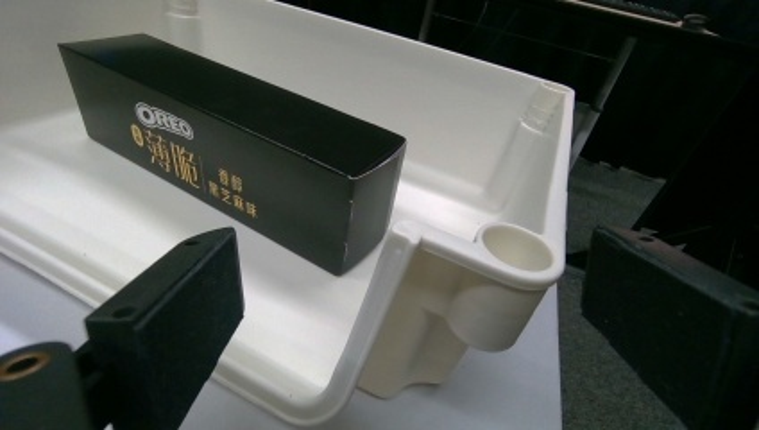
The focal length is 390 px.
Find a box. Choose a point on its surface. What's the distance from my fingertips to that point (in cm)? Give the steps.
Where the fingertips would meet: pixel (409, 237), depth: about 11.2 cm
Box: pixel (231, 142), depth: about 17.0 cm
Ahead = object depth - fingertip depth = 17.0 - 11.2 = 5.8 cm
Right of the fingertips: about -7.3 cm
Down from the fingertips: about -3.8 cm
Straight-line distance = sqrt(ahead^2 + right^2 + down^2) = sqrt(5.8^2 + (-7.3)^2 + (-3.8)^2) = 10.1 cm
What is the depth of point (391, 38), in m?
0.252
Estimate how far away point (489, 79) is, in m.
0.239
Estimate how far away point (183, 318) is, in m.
0.068
